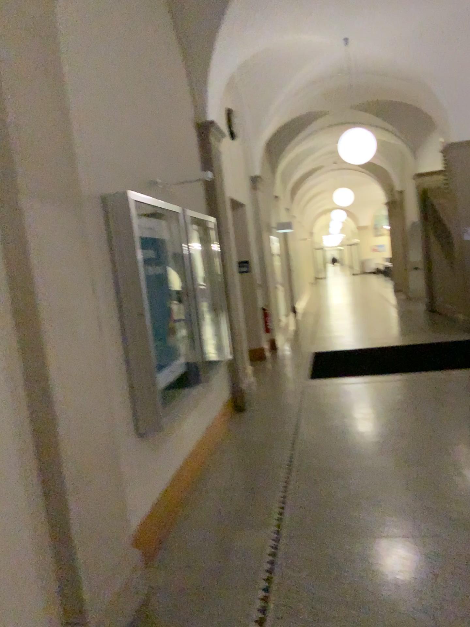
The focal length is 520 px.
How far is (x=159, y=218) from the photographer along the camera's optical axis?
3850 mm

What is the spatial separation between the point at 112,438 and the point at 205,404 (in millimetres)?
2222

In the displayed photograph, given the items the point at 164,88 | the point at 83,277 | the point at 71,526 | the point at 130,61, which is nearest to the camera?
the point at 71,526

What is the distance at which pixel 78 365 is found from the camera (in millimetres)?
2381

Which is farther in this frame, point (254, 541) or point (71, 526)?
point (254, 541)

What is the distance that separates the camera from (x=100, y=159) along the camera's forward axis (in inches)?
123

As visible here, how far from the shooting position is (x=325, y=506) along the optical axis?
3439mm

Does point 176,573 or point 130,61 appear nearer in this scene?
point 176,573

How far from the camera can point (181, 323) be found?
4.17 m

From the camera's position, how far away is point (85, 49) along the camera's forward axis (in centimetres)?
304

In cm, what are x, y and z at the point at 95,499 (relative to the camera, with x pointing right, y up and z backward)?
(-64, -89, -240)

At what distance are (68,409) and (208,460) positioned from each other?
252cm

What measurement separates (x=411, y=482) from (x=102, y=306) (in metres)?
2.46

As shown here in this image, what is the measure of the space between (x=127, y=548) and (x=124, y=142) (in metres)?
2.55

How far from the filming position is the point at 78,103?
2.85 m

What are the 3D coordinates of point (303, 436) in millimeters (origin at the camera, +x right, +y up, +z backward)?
(648, -1202, -4828)

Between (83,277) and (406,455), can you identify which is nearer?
(83,277)

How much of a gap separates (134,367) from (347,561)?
5.31 feet

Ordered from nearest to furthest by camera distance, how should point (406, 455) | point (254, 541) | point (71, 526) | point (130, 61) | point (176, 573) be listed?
point (71, 526), point (176, 573), point (254, 541), point (130, 61), point (406, 455)

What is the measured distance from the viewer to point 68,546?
2.19m

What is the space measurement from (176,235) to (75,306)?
6.09 ft

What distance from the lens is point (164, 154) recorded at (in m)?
4.45

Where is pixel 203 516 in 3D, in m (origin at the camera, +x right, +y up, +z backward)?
(-0.21, -1.42, -3.52)
